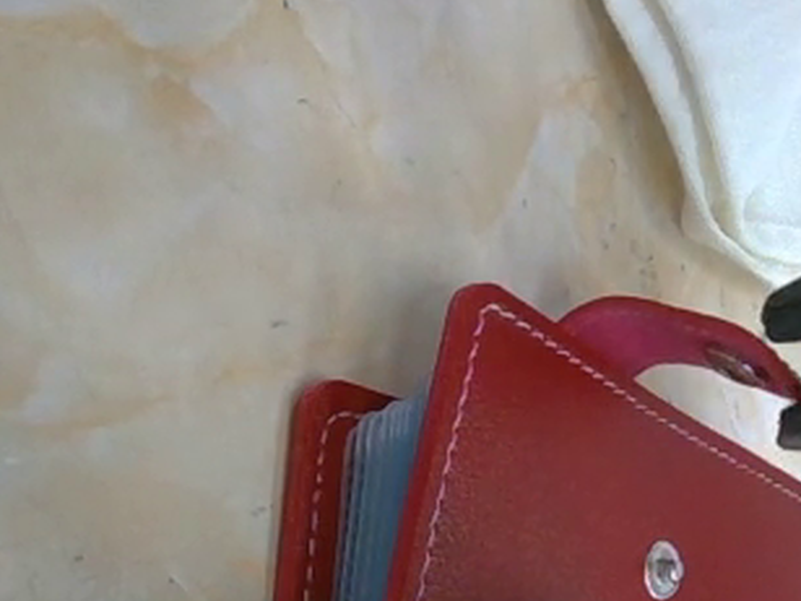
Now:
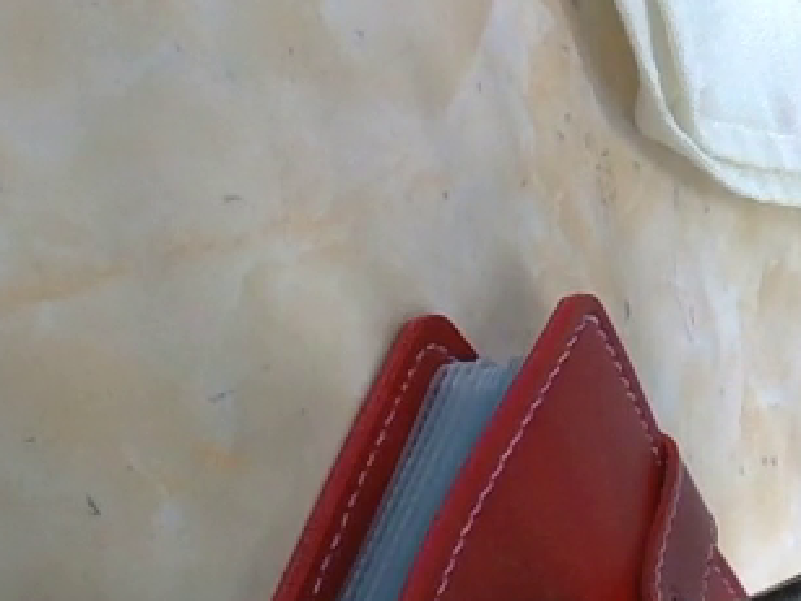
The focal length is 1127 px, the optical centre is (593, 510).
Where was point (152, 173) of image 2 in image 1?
[203, 304]
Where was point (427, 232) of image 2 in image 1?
hidden
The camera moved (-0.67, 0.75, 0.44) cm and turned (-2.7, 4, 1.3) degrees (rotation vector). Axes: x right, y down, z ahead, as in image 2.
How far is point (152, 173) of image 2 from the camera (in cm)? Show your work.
In image 1: (203, 304)
Lens distortion: small
Without the rotation = (203, 304) rotated by (2.7, -4, -1.3) degrees = (103, 252)
Shift in y = 252 - 173 = 79 px
Pixels from centre = 252 - 510 = -258 px
Depth = (focal length · move down - pixels from centre · move ahead) / shift = (1127 · 0.75 - (-258) · 0.44) / 79 = (845.25 - (-113.52)) / 79 = 958.77 / 79 = 12.1 cm
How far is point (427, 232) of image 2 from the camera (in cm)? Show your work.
In image 1: hidden, so can't triangulate
Estimated depth ≈ 15.5 cm
